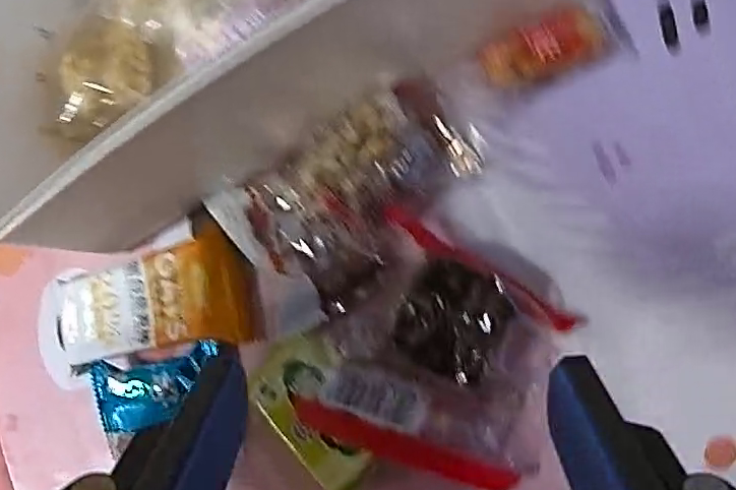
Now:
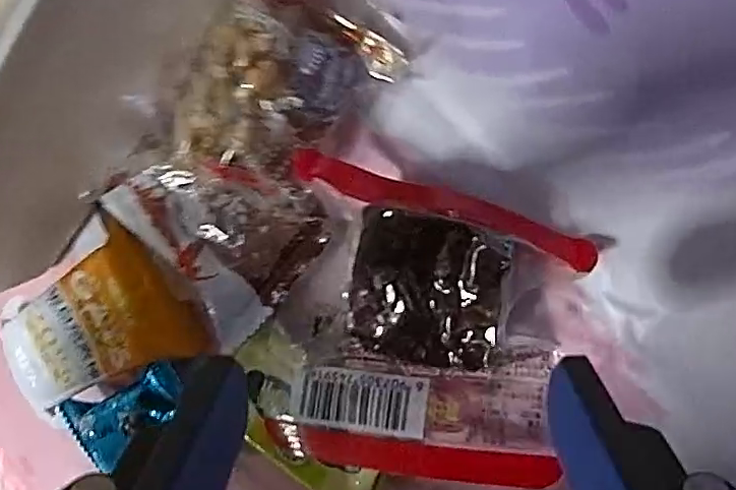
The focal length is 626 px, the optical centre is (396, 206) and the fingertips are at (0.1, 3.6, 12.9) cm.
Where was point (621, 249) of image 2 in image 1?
[591, 327]
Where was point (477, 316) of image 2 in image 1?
[483, 347]
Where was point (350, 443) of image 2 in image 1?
[358, 428]
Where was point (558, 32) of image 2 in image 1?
[583, 174]
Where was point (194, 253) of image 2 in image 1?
[286, 257]
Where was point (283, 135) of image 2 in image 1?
[383, 191]
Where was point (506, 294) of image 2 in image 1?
[508, 336]
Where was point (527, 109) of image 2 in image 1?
[549, 220]
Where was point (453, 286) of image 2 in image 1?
[474, 318]
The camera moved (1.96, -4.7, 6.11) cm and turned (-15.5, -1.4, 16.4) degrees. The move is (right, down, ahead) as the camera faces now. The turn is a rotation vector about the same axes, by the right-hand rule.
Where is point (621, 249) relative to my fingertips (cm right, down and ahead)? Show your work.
In image 1: (591, 327)
Lens distortion: small
Without the rotation = (591, 327) rotated by (15.5, 1.4, -16.4) degrees = (609, 96)
Disparity in y = 96 − 249 = -153 px
Pixels from centre = 96 − 206 = -110 px
Depth = (focal length × move down − pixels from centre × move ahead) ÷ disparity = (626 × (-4.7) − (-110) × 6.11) ÷ (-153) = (-2942.2 − (-672.1)) ÷ (-153) = -2270.1 ÷ (-153) = 14.8 cm
Right of the camera ≈ 5.6 cm
Down from the camera ≈ 1.1 cm
From the fingertips = (right, down, depth) − fingertips = (5.6, 1.1, 14.8) − (0.1, 3.6, 12.9) = (5.5, -2.5, 1.9) cm
Would closing now pinch that exact spot? no
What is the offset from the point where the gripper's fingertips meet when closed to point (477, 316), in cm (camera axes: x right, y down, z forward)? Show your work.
In image 1: (483, 347)
Lens distortion: small
Without the rotation = (483, 347) rotated by (15.5, 1.4, -16.4) degrees = (509, 146)
Disparity in y = 146 − 316 = -170 px
Pixels from centre = 146 − 206 = -60 px
Depth = (focal length × move down − pixels from centre × move ahead) ÷ disparity = (626 × (-4.7) − (-60) × 6.11) ÷ (-170) = (-2942.2 − (-366.6)) ÷ (-170) = -2575.6 ÷ (-170) = 15.2 cm
Right of the camera = (x − centre x) × depth ÷ focal length = (477 − 396) × 15.2 ÷ 626 = 2.0 cm
Down from the camera = (y − centre y) × depth ÷ focal length = (316 − 206) × 15.2 ÷ 626 = 2.7 cm
From the fingertips = (right, down, depth) − fingertips = (2.0, 2.7, 15.2) − (0.1, 3.6, 12.9) = (1.9, -0.9, 2.3) cm
Would closing now pinch that exact spot? no
